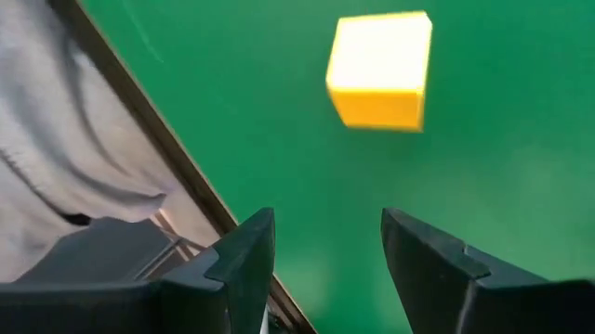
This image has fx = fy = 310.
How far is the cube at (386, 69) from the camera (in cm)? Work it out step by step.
Physical size ≈ 3.5 cm
Opposite edges: (328, 65), (426, 72)
Apparent size = √((426 − 328)² + (72 − 65)²) = 98 px
Distance = focal length × physical size ÷ apparent size = 310 × 3.5 ÷ 98 = 11.1 cm
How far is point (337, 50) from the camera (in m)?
0.11
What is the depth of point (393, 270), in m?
0.10
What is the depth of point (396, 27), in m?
0.11
